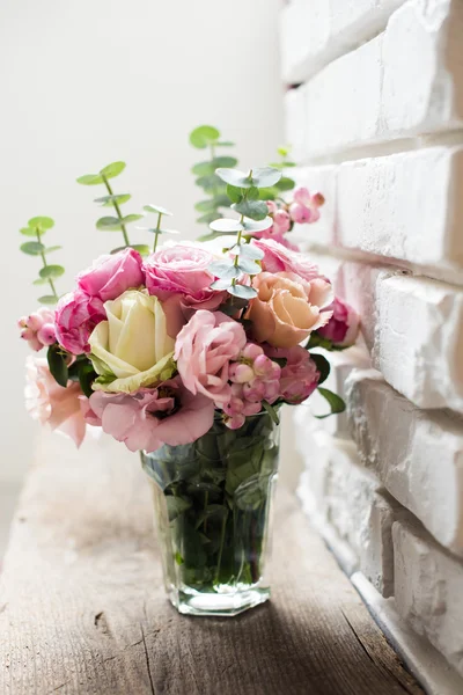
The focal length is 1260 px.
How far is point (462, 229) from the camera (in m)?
0.757
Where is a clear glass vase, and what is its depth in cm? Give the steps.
Position in the image: (215, 517)
Endpoints: (206, 614), (225, 426)
Apparent size = √((225 - 206)² + (614 - 426)²) = 189 px
True size ≈ 13.7 cm
Depth = focal length × true size / apparent size = 1260 × 13.7 / 189 = 91.3 cm
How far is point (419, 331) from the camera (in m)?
0.808
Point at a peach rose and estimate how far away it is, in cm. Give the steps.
Position in the image: (287, 308)
Endpoints: (252, 321), (331, 291)
Apparent size = √((331 - 252)² + (321 - 291)²) = 85 px
True size ≈ 5.7 cm
Depth = focal length × true size / apparent size = 1260 × 5.7 / 85 = 84.5 cm
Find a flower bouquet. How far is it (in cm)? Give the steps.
Position in the image: (193, 370)
Endpoints: (204, 126), (207, 613)
Apparent size = √((207 - 204)² + (613 - 126)²) = 487 px
True size ≈ 33.1 cm
Depth = focal length × true size / apparent size = 1260 × 33.1 / 487 = 85.6 cm
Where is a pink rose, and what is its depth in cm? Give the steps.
Position in the image: (153, 416)
Endpoints: (87, 416), (213, 416)
Apparent size = 213 - 87 = 126 px
True size ≈ 8.4 cm
Depth = focal length × true size / apparent size = 1260 × 8.4 / 126 = 84.0 cm
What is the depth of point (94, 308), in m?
0.844
